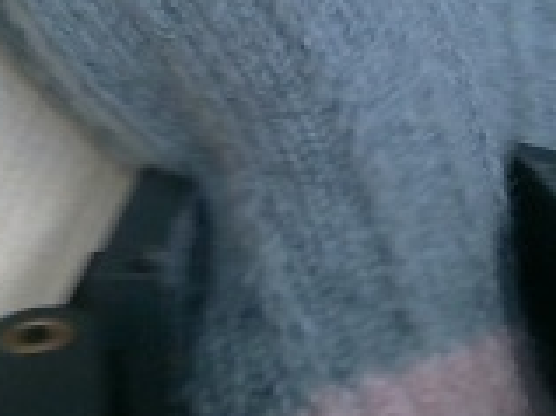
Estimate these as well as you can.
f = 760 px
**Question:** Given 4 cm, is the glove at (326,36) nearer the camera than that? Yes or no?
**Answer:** no

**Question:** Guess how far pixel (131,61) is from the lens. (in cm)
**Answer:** approximately 9.0 cm

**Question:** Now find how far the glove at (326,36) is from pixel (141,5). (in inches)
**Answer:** approximately 0.9 in

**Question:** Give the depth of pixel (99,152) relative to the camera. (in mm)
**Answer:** approximately 108 mm

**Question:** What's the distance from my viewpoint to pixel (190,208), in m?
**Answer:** approximately 0.086 m

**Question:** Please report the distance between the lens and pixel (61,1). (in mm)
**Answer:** approximately 90 mm

